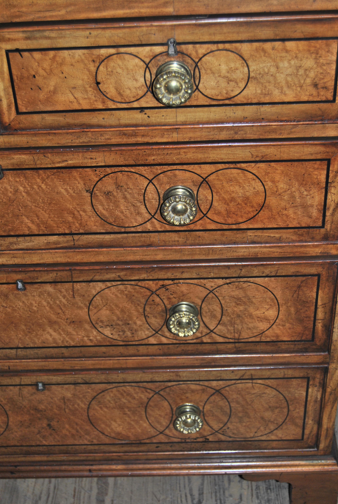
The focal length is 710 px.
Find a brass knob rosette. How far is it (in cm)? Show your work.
Location: (172, 83)
Edges: (171, 106), (175, 61)
Size in pixels = √((175 - 171)² + (106 - 61)²) = 45 px
Actual size ≈ 5.0 cm
Depth = focal length · actual size / size in pixels = 710 · 5.0 / 45 = 78.9 cm
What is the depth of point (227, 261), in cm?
91.0
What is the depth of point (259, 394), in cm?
101.5
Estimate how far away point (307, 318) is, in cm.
94.9
